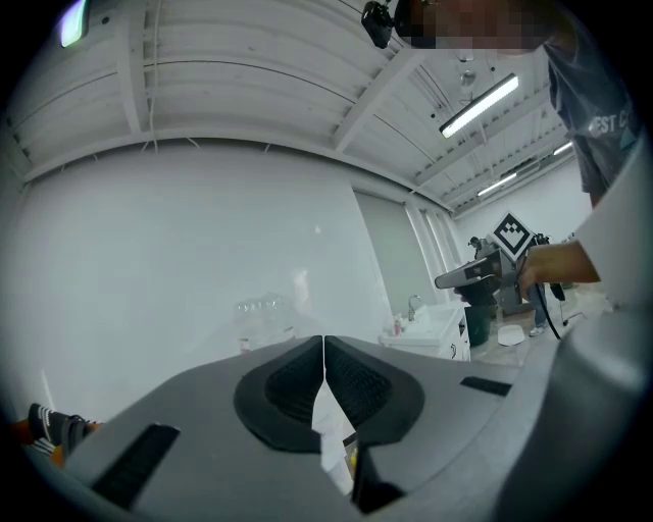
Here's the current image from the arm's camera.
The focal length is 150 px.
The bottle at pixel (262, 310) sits 0.54 metres from the camera.
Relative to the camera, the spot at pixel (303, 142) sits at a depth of 1.23 metres.
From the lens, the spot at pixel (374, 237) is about 1.81 metres away.
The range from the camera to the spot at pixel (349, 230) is 1.39 metres.
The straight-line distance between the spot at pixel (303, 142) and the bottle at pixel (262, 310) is 1.47 metres.
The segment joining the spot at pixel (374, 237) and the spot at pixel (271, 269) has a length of 1.33 metres.
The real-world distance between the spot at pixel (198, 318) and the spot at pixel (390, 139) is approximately 2.50 metres.
